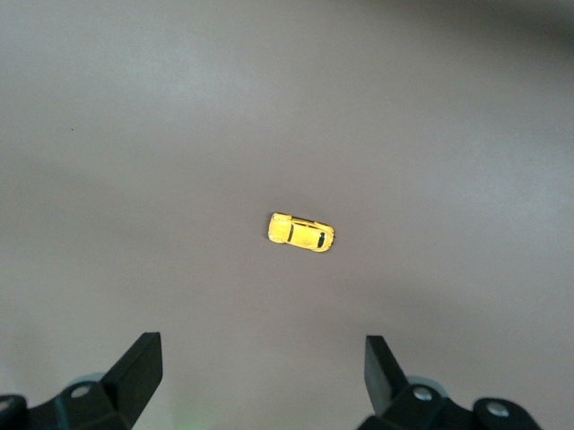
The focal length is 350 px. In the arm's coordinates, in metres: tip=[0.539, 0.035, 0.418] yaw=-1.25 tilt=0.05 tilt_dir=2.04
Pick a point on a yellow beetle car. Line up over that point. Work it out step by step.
Yellow beetle car: at (303, 233)
Spot straight below the gripper: (293, 222)
Offset right in the picture: about 0.017 m
Offset up in the picture: about -0.016 m
Picture right, in the arm's axes = (cos(yaw), sin(yaw)) = (cos(-1.25), sin(-1.25)) = (0.315, -0.949)
Picture up, in the arm's axes = (-sin(yaw), cos(yaw)) = (0.949, 0.315)
Move = offset right * picture right + offset up * picture up = 0.017 * (0.315, -0.949) + (-0.016) * (0.949, 0.315) = (-0.010, -0.021) m
New position = tip + move = (0.539, 0.035) + (-0.010, -0.021) = (0.529, 0.014) m
Length of the move = sqrt((-0.010)^2 + (-0.021)^2) = 0.023 m
Lined up already (within 0.02 m)? 0.023 >= 0.02, so no
